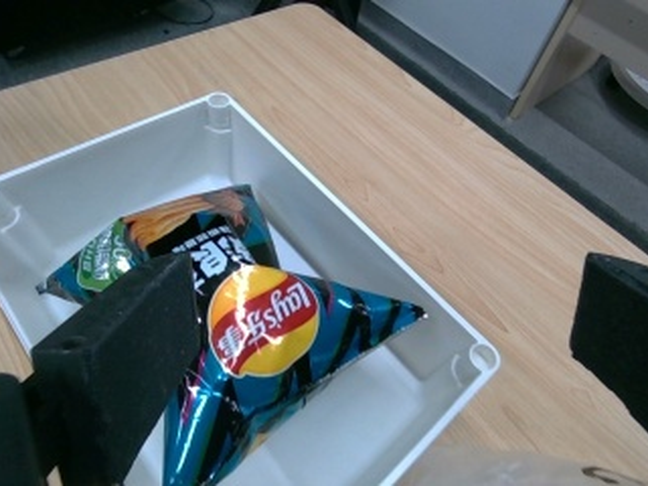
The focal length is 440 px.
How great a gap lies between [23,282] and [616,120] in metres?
1.871

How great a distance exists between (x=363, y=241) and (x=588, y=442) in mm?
223

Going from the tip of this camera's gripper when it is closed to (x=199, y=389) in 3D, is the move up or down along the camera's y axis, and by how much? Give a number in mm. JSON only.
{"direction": "down", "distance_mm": 62}

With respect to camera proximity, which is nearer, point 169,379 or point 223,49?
point 169,379

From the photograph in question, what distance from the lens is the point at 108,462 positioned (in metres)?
0.065

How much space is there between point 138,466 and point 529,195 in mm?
417

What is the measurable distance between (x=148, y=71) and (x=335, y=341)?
401 mm

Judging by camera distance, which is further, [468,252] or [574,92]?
[574,92]

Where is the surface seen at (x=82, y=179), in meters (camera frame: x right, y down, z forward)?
(-0.174, -0.046, 0.325)

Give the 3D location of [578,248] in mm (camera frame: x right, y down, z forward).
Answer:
(249, 5, 417)

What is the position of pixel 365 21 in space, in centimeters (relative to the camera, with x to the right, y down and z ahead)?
(16.8, -88.6, 174.5)

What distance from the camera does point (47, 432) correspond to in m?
0.061

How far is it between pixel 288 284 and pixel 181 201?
0.106 meters

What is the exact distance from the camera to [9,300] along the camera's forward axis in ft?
0.980

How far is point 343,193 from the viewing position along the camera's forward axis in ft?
1.383

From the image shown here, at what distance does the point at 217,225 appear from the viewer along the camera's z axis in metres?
0.254

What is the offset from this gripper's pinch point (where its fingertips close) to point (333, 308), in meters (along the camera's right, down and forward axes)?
(-0.009, 0.029, 0.129)

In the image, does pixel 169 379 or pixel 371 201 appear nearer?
pixel 169 379

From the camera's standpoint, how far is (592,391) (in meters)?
0.335

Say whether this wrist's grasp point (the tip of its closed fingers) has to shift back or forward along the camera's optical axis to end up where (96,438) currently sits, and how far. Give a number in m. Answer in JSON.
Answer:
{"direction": "back", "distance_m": 0.049}

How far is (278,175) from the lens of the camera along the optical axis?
349 millimetres

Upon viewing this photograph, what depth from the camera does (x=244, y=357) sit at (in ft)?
0.703

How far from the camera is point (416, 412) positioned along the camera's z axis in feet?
1.004

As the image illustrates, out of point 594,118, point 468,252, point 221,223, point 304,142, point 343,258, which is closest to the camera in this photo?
point 221,223

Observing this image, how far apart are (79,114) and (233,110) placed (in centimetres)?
18.9

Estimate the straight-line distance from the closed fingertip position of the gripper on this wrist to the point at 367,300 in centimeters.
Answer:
14.8

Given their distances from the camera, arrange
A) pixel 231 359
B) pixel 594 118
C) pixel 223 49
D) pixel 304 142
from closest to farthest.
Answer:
pixel 231 359 < pixel 304 142 < pixel 223 49 < pixel 594 118
